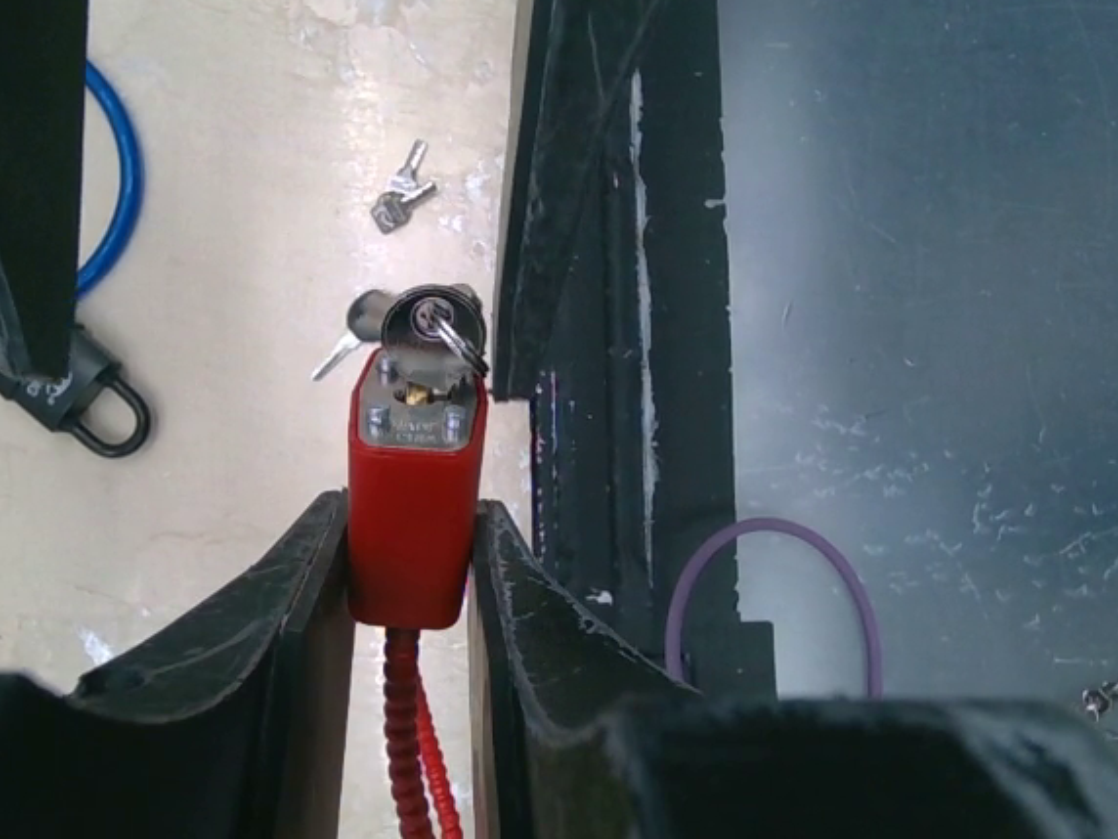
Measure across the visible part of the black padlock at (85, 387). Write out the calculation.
Actual span ~ 5.2 cm
Edge pixels: (49, 427), (114, 357)
Span in the image = sqrt((114 - 49)**2 + (427 - 357)**2) = 96 px
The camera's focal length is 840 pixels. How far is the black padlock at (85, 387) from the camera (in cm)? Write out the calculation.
Depth = focal length * actual span / span in the image = 840 * 5.2 / 96 = 45.5 cm
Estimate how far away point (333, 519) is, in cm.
12.4
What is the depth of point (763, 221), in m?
0.478
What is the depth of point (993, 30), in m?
0.484
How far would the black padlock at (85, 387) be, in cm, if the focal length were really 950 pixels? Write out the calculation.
Depth = focal length * actual span / span in the image = 950 * 5.2 / 96 = 51.5 cm
